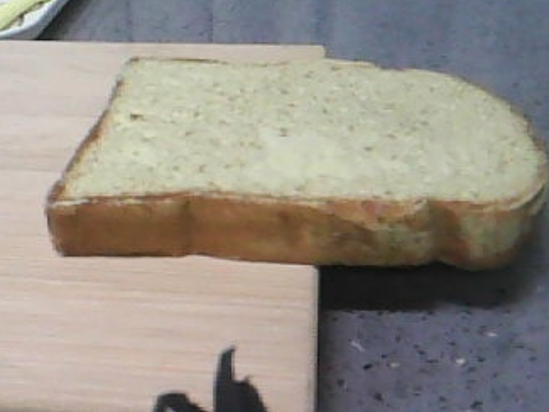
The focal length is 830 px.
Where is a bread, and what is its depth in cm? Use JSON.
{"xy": [309, 161], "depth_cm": 25.1}
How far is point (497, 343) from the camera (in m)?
0.23
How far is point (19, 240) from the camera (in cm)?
25.1
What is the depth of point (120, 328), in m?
0.21
